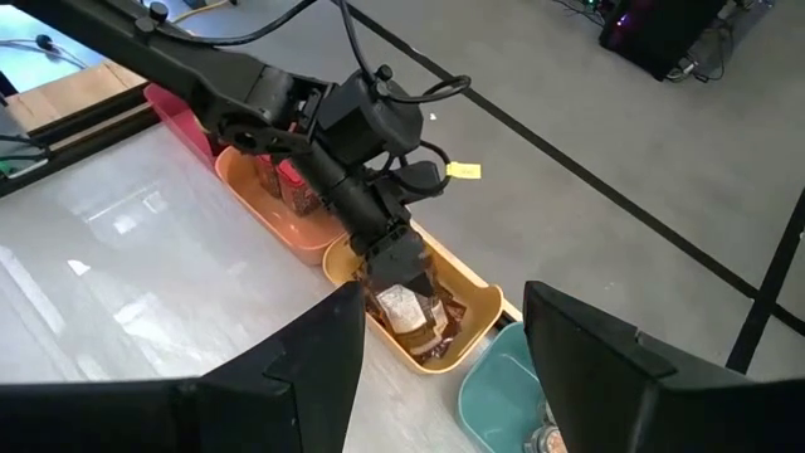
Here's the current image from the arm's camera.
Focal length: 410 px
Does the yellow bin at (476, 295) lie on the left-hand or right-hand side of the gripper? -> Right.
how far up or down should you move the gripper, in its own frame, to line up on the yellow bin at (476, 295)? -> Down 214 millimeters.
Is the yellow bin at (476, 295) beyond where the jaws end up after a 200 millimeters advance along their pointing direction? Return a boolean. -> True
